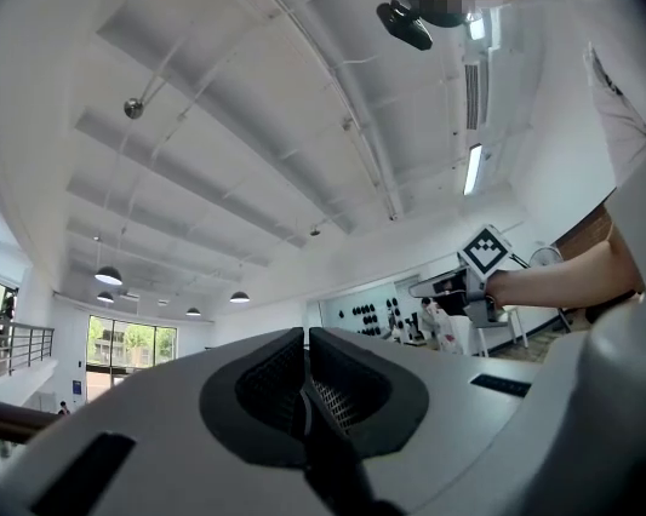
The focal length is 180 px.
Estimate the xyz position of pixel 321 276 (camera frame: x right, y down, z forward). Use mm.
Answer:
(-30, 520, 5058)

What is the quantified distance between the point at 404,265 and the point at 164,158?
204.35 inches

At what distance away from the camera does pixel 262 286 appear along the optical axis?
581.7 centimetres

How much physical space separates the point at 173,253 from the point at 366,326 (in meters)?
6.026

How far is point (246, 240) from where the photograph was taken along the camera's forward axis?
4.541 meters

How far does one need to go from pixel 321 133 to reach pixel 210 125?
4.809 ft

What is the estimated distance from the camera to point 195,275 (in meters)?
5.083

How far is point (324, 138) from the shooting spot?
2.298 meters

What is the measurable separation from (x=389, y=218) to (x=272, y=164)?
2942mm

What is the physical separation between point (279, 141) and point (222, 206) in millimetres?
1707

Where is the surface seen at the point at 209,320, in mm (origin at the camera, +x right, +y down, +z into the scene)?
(-4579, 2661, 6538)

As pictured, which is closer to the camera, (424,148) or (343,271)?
(424,148)

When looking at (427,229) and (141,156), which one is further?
(427,229)

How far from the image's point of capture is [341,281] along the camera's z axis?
189.25 inches

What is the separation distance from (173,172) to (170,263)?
3.090 metres

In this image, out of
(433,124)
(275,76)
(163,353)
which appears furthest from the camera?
(163,353)

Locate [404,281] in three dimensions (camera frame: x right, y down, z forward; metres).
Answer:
(2.447, 0.733, 5.380)

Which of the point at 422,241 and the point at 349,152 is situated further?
the point at 422,241

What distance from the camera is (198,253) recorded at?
434.8cm

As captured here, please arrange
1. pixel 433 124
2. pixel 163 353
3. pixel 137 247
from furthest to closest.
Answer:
pixel 163 353
pixel 137 247
pixel 433 124

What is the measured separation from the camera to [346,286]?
4739 millimetres

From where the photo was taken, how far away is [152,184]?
2.244 metres

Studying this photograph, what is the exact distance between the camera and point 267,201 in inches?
135.39
